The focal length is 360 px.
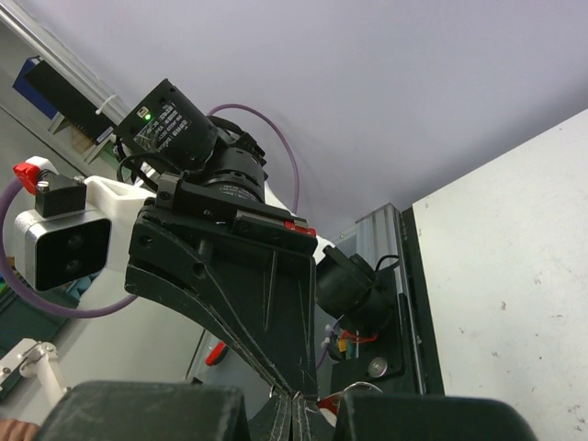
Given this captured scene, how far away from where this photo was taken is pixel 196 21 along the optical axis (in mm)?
504

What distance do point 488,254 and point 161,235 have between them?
1.407 ft

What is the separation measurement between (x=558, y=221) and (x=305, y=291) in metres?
0.390

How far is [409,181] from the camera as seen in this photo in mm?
633

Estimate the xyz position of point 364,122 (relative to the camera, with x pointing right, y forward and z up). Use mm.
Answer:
(115, 576, 154)

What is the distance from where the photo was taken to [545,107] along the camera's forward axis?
521 millimetres

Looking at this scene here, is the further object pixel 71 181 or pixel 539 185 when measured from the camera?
pixel 539 185

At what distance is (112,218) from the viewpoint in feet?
0.636

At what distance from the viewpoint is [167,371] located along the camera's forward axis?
71.29 inches

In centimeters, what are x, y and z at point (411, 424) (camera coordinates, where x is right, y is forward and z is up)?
(1.2, 3.5, -2.0)

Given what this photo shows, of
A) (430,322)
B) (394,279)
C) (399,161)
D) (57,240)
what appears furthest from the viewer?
(399,161)

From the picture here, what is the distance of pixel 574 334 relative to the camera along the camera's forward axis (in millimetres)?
340

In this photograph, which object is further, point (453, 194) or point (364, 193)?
point (364, 193)

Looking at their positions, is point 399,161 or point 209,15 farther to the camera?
point 399,161

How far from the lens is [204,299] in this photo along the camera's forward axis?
17.5cm

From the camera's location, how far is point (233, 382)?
67.1 cm

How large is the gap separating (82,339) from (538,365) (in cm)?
176.3

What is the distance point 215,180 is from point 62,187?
0.276 feet

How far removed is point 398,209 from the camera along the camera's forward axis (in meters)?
0.675

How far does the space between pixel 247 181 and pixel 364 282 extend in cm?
28.5

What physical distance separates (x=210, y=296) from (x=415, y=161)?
20.42 inches

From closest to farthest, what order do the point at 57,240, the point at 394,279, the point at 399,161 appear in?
the point at 57,240 < the point at 394,279 < the point at 399,161

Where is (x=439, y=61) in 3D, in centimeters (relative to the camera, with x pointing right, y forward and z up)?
(20.6, 50.2, 22.1)
